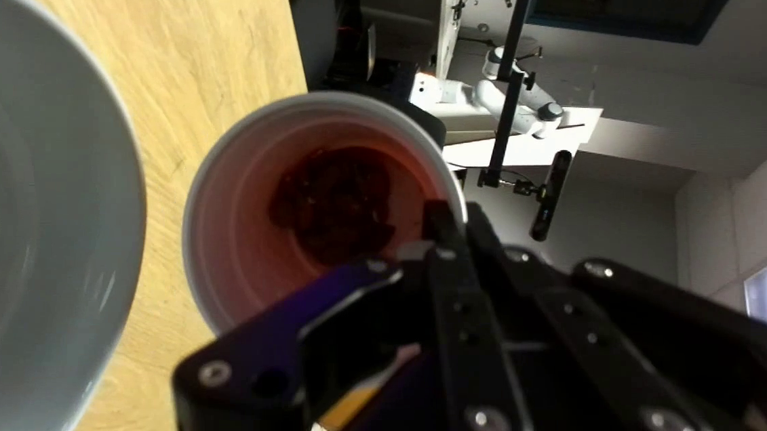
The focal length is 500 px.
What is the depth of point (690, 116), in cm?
374.4
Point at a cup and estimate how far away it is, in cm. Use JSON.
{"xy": [227, 242], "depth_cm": 19.2}
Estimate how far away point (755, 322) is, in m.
0.101
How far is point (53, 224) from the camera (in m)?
0.213
